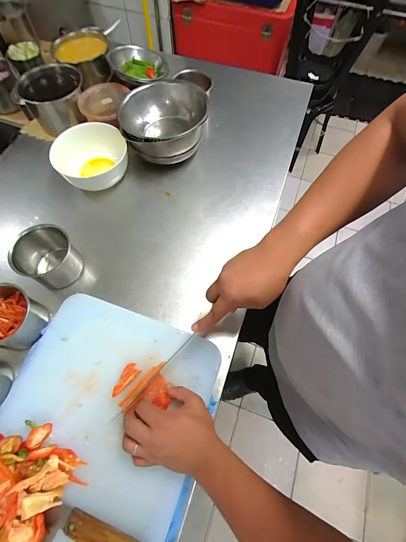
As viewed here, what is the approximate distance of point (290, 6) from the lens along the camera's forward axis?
4.532 ft

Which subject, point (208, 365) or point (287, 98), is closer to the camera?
point (208, 365)

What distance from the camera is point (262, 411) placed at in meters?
1.25

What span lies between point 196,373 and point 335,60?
1815 millimetres

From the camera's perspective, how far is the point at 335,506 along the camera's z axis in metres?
1.16

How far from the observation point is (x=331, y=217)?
0.38 meters

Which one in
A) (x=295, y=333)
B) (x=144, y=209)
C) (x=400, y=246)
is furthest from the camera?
(x=144, y=209)

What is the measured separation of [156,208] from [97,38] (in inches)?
22.75

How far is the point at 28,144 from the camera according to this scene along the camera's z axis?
0.77m

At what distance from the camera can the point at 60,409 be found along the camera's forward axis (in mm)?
461

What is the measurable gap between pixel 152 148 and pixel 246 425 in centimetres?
123.9

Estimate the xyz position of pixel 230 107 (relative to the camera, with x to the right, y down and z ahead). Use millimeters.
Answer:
(88, -520, 829)

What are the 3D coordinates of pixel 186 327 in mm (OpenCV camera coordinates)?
(-35, 118, 550)

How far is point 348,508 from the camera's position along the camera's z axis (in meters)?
1.15

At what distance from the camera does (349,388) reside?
27.3 centimetres

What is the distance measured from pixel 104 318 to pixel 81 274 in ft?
0.47

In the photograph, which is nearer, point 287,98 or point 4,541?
point 4,541

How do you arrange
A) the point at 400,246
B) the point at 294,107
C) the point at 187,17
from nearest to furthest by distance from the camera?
the point at 400,246, the point at 294,107, the point at 187,17

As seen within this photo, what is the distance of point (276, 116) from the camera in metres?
0.84

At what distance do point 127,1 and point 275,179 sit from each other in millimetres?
1540

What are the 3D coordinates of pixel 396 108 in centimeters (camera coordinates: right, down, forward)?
(24.9, -20.8, 33.5)

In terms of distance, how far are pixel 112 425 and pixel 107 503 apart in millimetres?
107

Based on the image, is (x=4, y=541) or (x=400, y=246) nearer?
(x=400, y=246)
